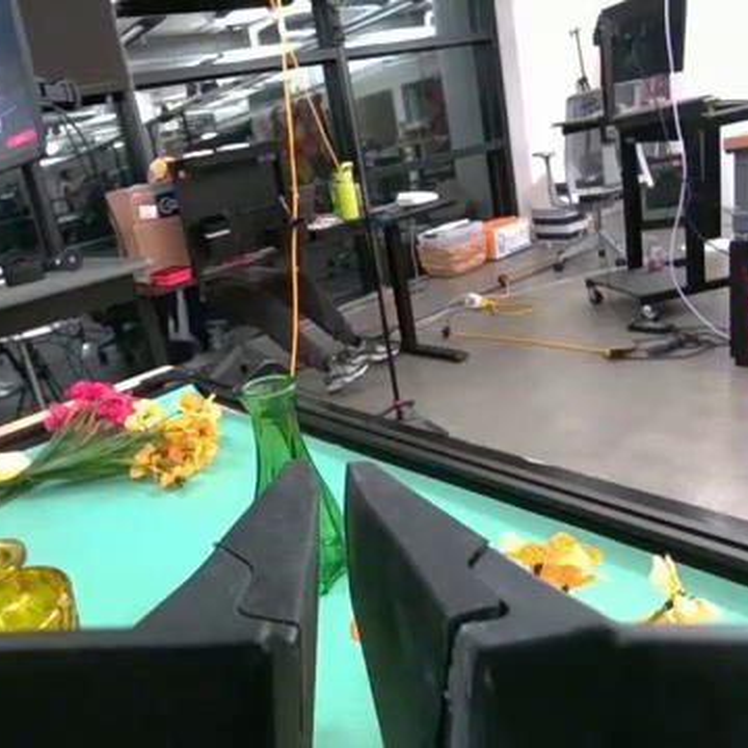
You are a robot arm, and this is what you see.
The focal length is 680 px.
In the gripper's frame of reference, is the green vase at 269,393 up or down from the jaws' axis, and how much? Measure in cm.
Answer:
down: 7.8
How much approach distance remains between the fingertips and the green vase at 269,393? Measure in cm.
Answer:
22.9
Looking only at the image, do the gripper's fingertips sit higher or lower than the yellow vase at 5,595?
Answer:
higher
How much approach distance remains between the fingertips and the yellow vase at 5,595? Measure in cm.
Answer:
15.6
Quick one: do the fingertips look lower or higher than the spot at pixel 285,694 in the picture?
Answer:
higher
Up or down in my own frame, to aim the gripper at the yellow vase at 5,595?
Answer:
down
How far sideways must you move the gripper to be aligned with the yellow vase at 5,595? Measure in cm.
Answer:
left: 13.7
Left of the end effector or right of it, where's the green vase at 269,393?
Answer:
left
